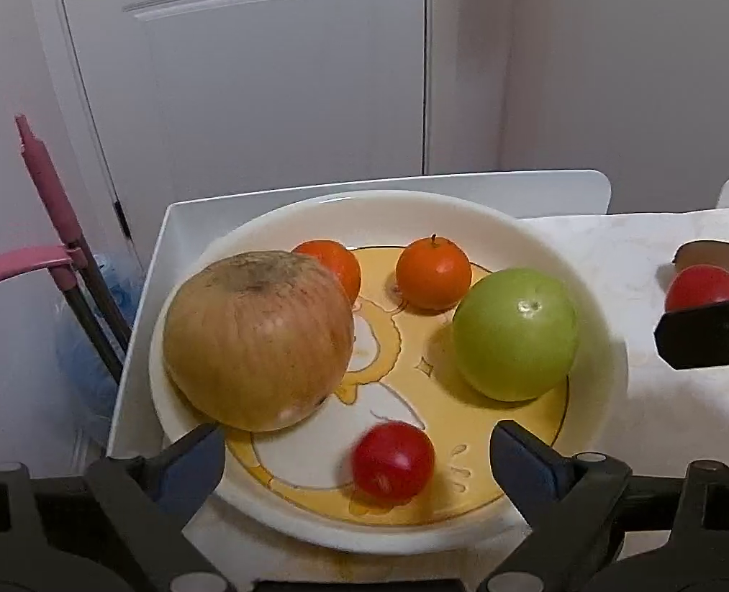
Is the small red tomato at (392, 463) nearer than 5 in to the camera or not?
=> no
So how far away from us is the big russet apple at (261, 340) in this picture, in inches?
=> Estimated at 6.9 in.
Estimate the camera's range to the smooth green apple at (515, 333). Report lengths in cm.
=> Depth: 19.5 cm.
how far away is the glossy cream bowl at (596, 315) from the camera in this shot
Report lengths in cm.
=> Looks like 22.8 cm.
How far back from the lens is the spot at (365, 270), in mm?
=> 289 mm or so.
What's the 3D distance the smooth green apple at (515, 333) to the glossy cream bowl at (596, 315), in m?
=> Estimated: 0.059 m.
